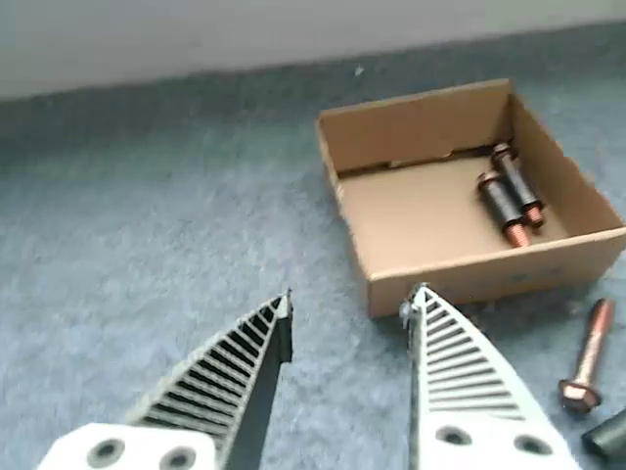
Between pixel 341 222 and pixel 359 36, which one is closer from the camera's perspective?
pixel 341 222

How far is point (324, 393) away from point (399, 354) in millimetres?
50

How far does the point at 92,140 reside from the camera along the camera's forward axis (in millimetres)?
424

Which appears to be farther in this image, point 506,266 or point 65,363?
point 65,363

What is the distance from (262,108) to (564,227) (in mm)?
280

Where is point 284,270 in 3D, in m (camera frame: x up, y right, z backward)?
(-0.026, -0.020, -0.308)

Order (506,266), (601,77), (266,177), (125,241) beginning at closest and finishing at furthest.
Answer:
(506,266) < (125,241) < (266,177) < (601,77)

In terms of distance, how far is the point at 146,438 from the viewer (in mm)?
74

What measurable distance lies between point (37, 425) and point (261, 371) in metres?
0.231

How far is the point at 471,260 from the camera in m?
0.239

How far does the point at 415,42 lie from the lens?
18.44 inches

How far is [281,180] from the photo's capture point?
365mm

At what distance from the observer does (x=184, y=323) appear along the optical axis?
291 millimetres

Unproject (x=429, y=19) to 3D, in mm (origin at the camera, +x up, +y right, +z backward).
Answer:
(218, 119, -451)

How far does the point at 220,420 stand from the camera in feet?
0.279

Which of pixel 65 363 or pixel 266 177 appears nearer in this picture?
pixel 65 363

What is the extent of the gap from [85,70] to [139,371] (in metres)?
0.349

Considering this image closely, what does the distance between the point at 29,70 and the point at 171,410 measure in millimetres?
507

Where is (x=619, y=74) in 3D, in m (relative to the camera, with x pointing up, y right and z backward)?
(0.147, 0.285, -0.408)

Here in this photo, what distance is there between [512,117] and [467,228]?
3.97 inches

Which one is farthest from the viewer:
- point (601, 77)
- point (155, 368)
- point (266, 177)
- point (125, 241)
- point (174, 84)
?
point (174, 84)

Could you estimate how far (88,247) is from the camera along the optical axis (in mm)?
341

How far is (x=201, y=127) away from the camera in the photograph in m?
0.419
